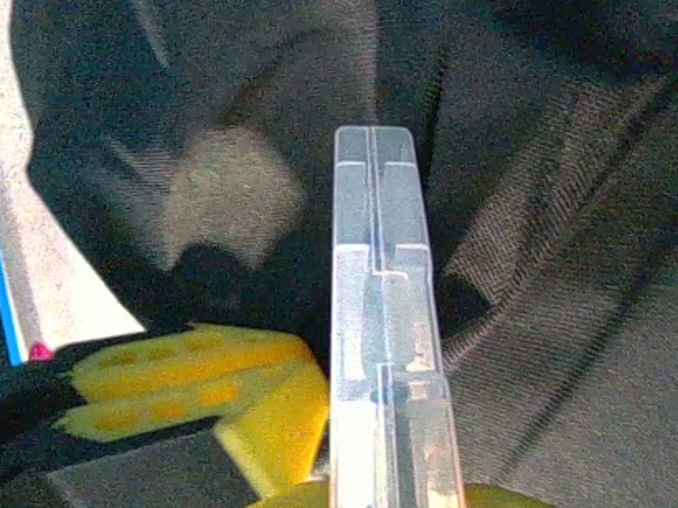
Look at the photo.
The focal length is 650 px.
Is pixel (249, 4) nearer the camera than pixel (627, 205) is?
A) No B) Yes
A) No
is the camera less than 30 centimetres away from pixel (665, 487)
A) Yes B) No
A) Yes
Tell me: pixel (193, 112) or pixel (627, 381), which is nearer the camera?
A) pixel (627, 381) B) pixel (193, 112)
A) pixel (627, 381)
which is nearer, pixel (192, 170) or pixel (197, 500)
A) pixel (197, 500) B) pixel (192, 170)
A) pixel (197, 500)
